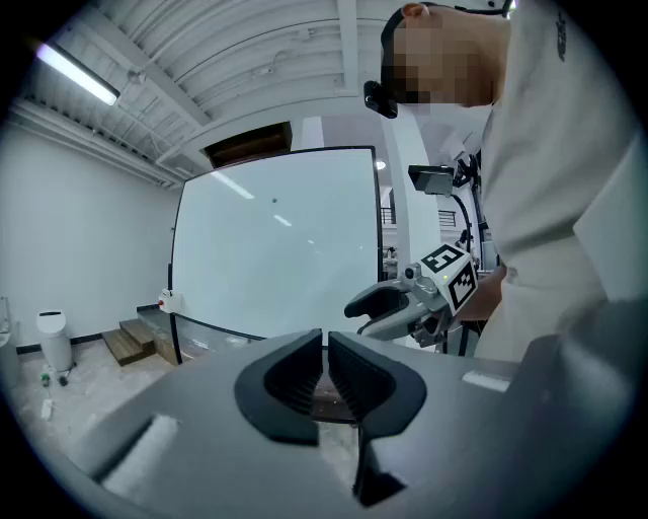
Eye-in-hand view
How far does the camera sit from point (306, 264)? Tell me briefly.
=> From the viewpoint of this photo, point (306, 264) is 24.3 in away.
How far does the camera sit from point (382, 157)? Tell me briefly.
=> From the viewpoint of this photo, point (382, 157) is 72.1 in away.
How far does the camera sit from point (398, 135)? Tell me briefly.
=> From the viewpoint of this photo, point (398, 135) is 35.0 in away.
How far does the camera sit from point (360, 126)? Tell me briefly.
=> From the viewpoint of this photo, point (360, 126) is 53.4 in away.
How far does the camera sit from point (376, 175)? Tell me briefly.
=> From the viewpoint of this photo, point (376, 175) is 23.4 in away.
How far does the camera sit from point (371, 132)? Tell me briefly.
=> From the viewpoint of this photo, point (371, 132) is 56.2 in away.
